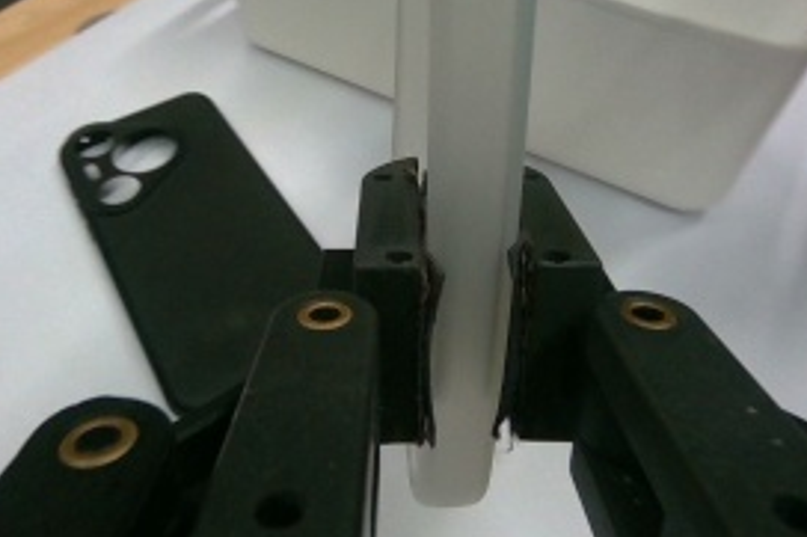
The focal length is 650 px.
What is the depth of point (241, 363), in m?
0.229
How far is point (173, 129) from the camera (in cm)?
30.8
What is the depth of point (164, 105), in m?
0.323
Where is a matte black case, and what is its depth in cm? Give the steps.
Pixel: (191, 238)
Edges: (113, 284), (289, 204)
Apparent size = √((289 - 113)² + (284 - 204)²) = 193 px
Physical size ≈ 7.7 cm
Distance = focal length × physical size / apparent size = 650 × 7.7 / 193 = 25.9 cm
